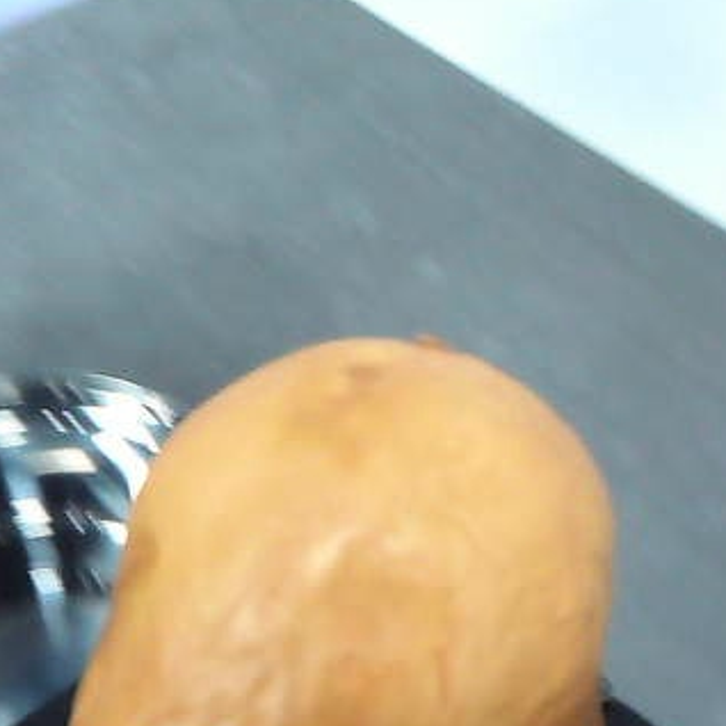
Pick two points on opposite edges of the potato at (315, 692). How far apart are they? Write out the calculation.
True size ≈ 4.9 cm
Opposite edges: (80, 685), (602, 702)
Apparent size = √((602 − 80)² + (702 − 685)²) = 522 px
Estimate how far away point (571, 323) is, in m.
0.702
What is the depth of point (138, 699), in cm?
8.7
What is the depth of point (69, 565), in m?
0.513
